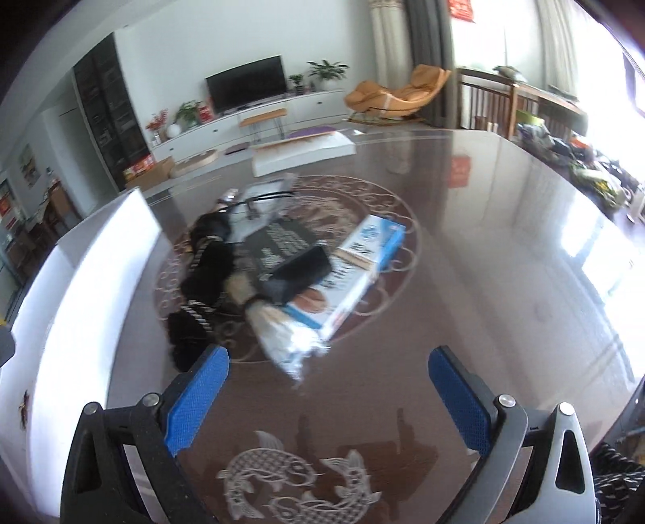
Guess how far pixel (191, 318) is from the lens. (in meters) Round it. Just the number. 0.19
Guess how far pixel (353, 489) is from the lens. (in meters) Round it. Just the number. 0.12
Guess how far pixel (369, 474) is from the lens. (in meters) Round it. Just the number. 0.13
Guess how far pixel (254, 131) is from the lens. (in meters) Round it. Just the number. 2.39
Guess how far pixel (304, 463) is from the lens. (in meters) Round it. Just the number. 0.14
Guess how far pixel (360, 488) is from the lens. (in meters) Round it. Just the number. 0.12
